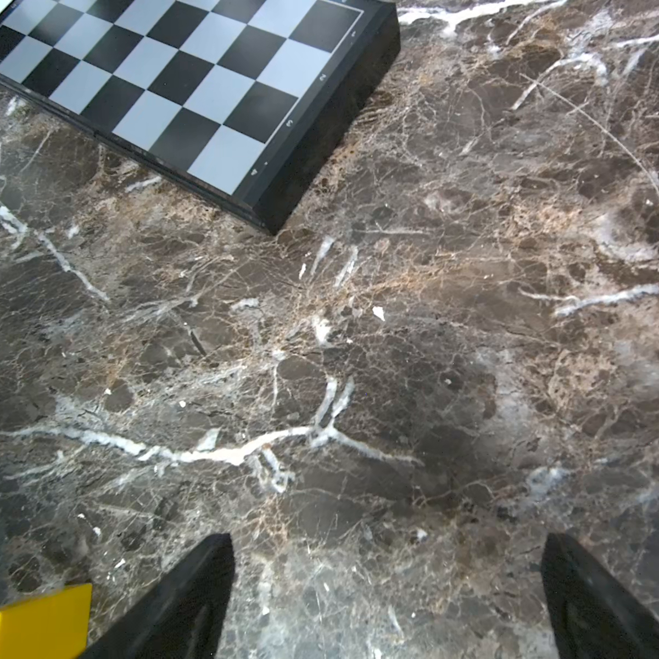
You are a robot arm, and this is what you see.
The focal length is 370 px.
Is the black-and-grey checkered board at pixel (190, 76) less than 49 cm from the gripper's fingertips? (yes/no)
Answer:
yes
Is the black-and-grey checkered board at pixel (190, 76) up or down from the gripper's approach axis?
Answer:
up
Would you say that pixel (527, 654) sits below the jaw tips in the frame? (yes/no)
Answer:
yes
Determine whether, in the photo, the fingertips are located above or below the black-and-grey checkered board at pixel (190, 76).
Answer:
below
